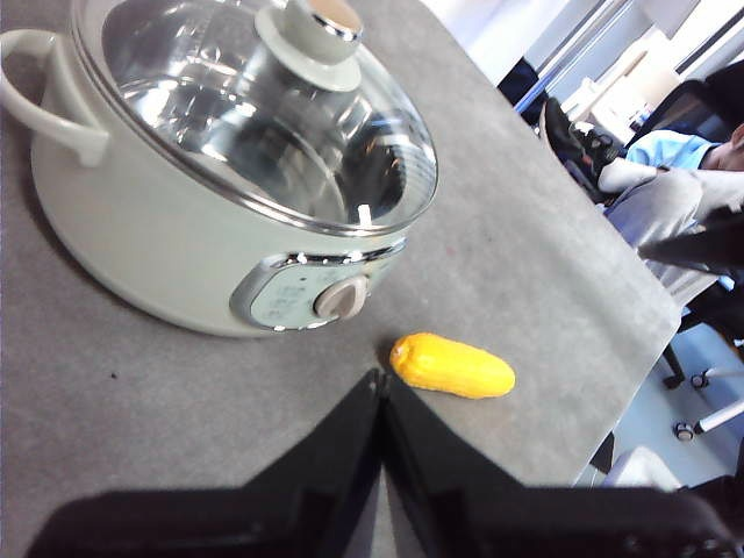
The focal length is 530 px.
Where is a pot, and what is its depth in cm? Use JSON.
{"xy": [234, 165], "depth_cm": 43.0}
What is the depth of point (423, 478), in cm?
8.1
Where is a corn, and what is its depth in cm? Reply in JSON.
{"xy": [430, 360], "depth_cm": 42.4}
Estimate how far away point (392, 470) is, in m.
0.11
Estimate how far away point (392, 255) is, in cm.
34.4
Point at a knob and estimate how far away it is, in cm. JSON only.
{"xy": [342, 301], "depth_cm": 33.5}
